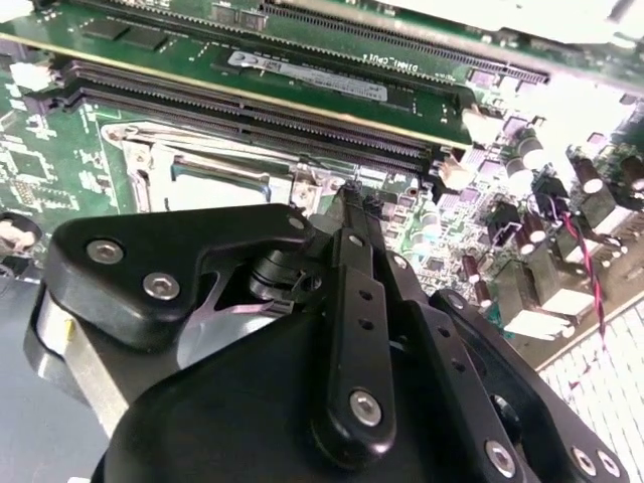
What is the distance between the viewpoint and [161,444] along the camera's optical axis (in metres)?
0.05

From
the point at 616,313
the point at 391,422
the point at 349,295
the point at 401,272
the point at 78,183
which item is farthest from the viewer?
the point at 78,183

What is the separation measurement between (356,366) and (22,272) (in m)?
0.25

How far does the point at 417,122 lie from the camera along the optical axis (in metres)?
0.11

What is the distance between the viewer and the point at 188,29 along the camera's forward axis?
0.12 meters

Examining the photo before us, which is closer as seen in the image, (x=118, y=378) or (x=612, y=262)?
(x=118, y=378)

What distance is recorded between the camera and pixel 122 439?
5.2 cm

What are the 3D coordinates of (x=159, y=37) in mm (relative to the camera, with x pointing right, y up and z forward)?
(-48, 60, 117)

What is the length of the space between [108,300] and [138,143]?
0.11 meters

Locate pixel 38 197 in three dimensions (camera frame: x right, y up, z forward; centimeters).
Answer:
(-14.1, 2.1, 19.7)

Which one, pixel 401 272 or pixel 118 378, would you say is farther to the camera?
pixel 401 272

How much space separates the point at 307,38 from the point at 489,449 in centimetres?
12.1

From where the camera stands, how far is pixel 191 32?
0.12 m

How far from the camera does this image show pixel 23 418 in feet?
0.64

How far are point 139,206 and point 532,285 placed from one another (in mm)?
184

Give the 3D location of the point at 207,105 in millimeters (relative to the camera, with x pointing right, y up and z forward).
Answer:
(-41, 49, 146)

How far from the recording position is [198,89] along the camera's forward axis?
5.52 inches

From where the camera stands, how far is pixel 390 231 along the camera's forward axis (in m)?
0.18

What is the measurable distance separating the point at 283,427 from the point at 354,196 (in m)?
0.10

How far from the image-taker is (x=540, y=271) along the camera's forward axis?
175mm

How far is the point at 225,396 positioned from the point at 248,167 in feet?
0.38

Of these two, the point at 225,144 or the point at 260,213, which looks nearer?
the point at 260,213

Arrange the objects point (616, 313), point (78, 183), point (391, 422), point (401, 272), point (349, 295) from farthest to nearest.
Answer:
point (78, 183), point (616, 313), point (401, 272), point (349, 295), point (391, 422)
